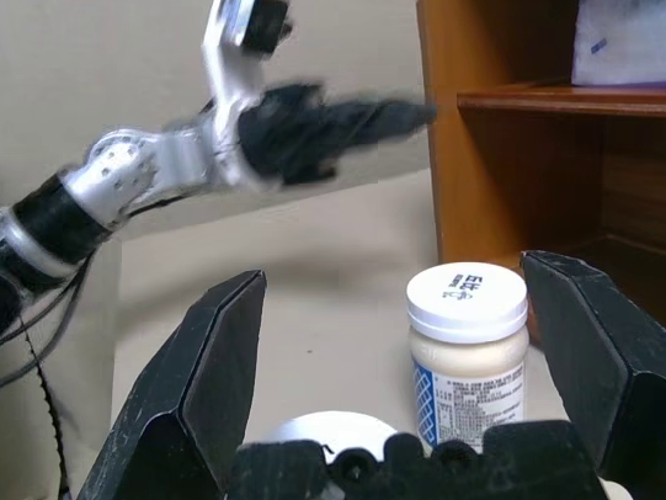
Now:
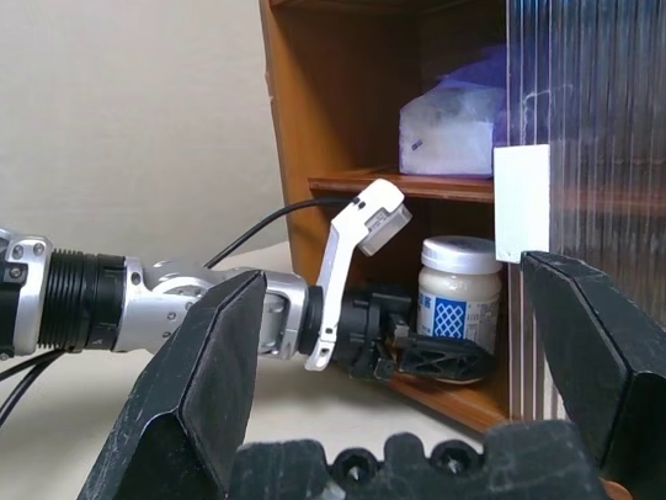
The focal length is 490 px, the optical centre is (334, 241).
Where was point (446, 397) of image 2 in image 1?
hidden
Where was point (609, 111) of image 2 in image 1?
out of view
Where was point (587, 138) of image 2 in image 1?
out of view
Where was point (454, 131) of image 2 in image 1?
[658, 21]
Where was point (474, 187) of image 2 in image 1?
out of view
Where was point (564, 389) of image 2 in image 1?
on the gripper
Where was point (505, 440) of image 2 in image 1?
on the gripper
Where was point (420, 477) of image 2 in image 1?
on the gripper
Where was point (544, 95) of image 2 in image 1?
out of view
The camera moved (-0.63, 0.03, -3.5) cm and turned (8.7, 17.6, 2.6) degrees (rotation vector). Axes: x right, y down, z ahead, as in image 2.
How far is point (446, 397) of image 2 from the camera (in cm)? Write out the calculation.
In image 1: hidden, so can't triangulate
Depth ≈ 30.9 cm
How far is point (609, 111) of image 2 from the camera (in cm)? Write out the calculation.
In image 1: out of view, so can't triangulate
Depth ≈ 21.4 cm
